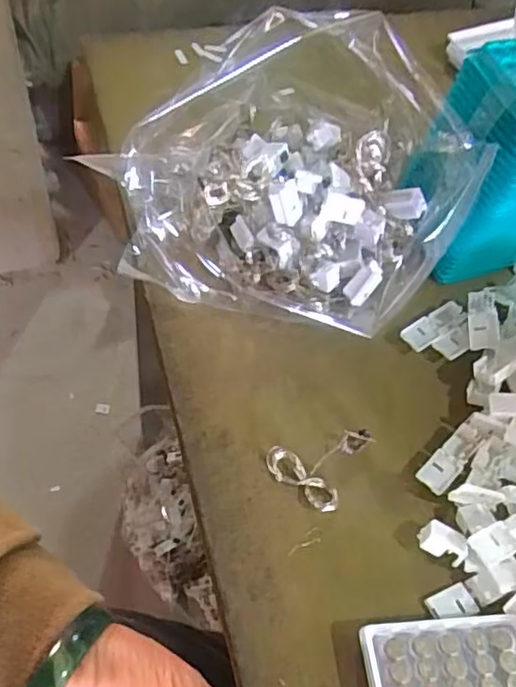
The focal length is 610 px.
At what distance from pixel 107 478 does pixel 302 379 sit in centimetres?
76.4

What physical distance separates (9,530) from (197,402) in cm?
15.9

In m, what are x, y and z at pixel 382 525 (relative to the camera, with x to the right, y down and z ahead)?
(0.076, 0.114, 0.374)

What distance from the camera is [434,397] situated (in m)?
0.436

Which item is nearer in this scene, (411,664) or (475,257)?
(411,664)

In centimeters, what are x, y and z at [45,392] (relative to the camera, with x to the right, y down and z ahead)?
(-42.3, 10.1, 117.6)

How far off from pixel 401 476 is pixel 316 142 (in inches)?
9.95

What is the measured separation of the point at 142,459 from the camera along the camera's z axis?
0.849 metres

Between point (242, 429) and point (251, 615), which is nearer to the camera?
point (251, 615)

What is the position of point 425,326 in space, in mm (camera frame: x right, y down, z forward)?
(118, -8, 457)

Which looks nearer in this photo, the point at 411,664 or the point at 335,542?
the point at 411,664

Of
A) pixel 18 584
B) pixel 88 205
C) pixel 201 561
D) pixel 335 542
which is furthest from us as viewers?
pixel 88 205

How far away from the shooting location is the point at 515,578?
34.8 cm

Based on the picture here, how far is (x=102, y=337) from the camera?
4.134ft

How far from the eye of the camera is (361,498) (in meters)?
0.383

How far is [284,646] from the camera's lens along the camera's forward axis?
1.057ft

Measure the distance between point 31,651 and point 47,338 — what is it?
1.064 metres

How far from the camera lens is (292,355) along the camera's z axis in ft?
1.440

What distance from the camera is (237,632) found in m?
0.325

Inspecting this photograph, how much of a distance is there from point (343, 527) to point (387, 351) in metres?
0.143

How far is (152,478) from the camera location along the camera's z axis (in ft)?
2.762

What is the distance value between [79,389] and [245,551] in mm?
896

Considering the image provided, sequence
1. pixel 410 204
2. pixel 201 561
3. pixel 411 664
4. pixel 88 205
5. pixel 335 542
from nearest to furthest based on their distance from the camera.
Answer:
1. pixel 411 664
2. pixel 335 542
3. pixel 410 204
4. pixel 201 561
5. pixel 88 205
